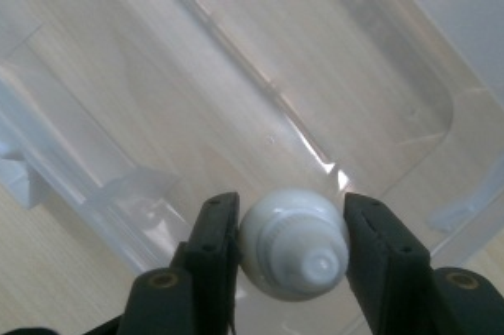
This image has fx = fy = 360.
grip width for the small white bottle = 3 centimeters
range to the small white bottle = 8 centimeters
